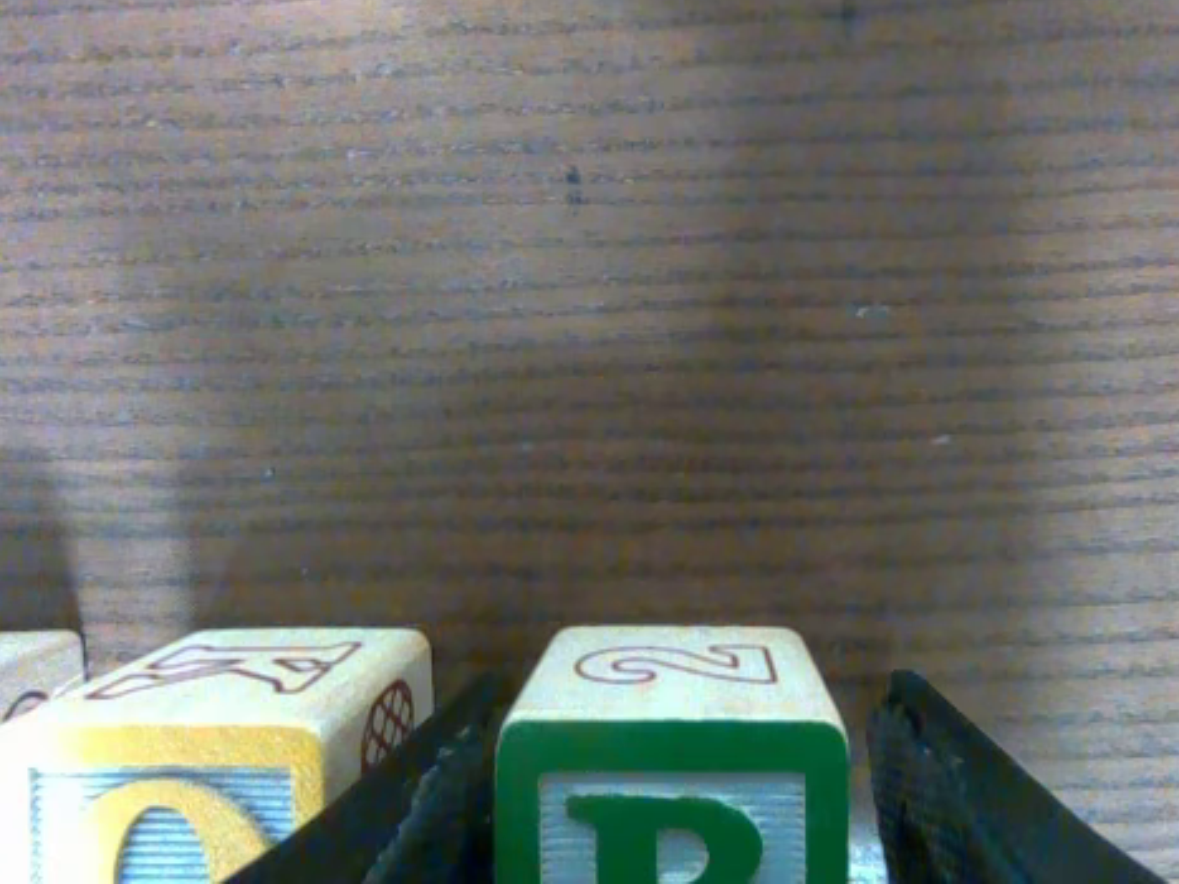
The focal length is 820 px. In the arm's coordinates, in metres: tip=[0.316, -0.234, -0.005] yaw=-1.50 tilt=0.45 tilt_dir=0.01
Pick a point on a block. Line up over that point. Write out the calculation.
Block: pixel (670, 769)
Where the gripper would land: (682, 720)
Offset right in the image ≈ -0.002 m
Offset up in the image ≈ 0.005 m (measured parallel to the ground, though from here the point appears below the landing spot)
Image right, in the arm's axes = (cos(yaw), sin(yaw)) = (cos(-1.50), sin(-1.50)) = (0.071, -0.997)
Image up, in the arm's axes = (-sin(yaw), cos(yaw)) = (0.997, 0.071)
Move = offset right · image right + offset up · image up = -0.002 · (0.071, -0.997) + 0.005 · (0.997, 0.071) = (0.005, 0.002) m
Goal = tip + move = (0.316, -0.234) + (0.005, 0.002) = (0.321, -0.232) m
Length of the move = √(0.005² + 0.002²) = 0.005 m
Lined up before moving (within 0.02 m)? 0.005 < 0.02, so yes
